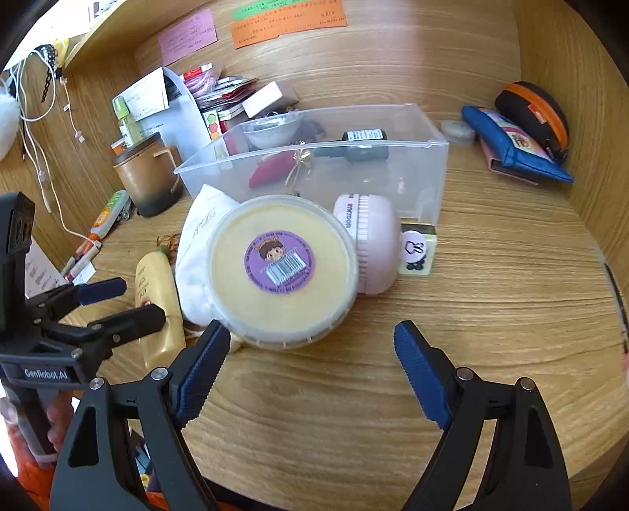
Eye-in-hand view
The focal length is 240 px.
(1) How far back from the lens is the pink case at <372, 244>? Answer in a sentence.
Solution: Along the camera's viewing axis, the pink case at <372, 244> is 4.9 inches out.
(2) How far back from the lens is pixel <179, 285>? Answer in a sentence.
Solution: Along the camera's viewing axis, pixel <179, 285> is 6.1 inches out.
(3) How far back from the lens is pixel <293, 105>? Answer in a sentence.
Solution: Along the camera's viewing axis, pixel <293, 105> is 15.3 inches out.
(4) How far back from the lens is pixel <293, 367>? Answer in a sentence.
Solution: Along the camera's viewing axis, pixel <293, 367> is 5.3 inches out.
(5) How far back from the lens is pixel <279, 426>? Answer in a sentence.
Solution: Along the camera's viewing axis, pixel <279, 426> is 4.3 inches out.
